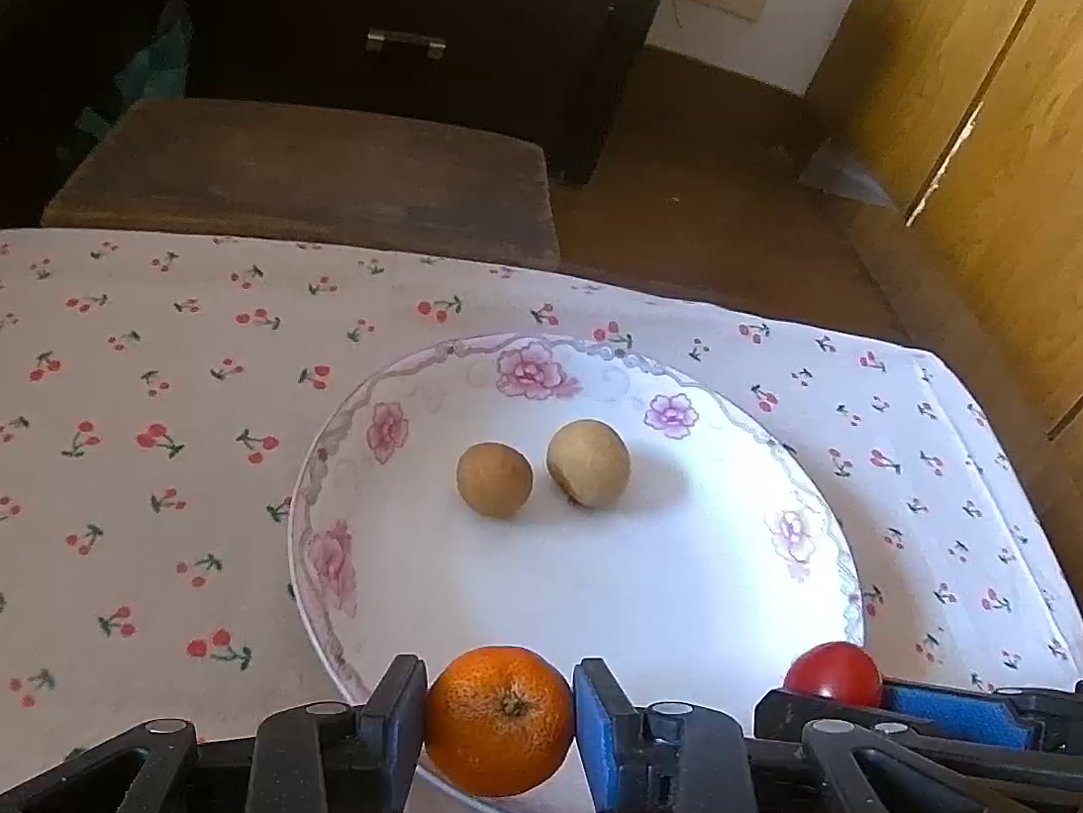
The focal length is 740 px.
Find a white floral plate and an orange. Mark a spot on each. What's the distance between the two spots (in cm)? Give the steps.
White floral plate: pixel (720, 566), depth ~ 26.1 cm
Orange: pixel (500, 713), depth ~ 13.7 cm
Difference across the image ~ 8.0 cm
Depth difference = 26.1 - 13.7 = 12.4 cm
Total distance = sqrt(difference across the image**2 + depth difference**2) = sqrt(8.0**2 + 12.4**2) = 14.8 cm
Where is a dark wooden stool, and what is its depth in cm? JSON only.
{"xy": [242, 168], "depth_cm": 36.2}
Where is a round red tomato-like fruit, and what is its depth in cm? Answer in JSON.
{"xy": [841, 673], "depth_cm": 17.1}
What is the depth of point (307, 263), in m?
0.324
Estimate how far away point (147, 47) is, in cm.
59.9
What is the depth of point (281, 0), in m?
0.677
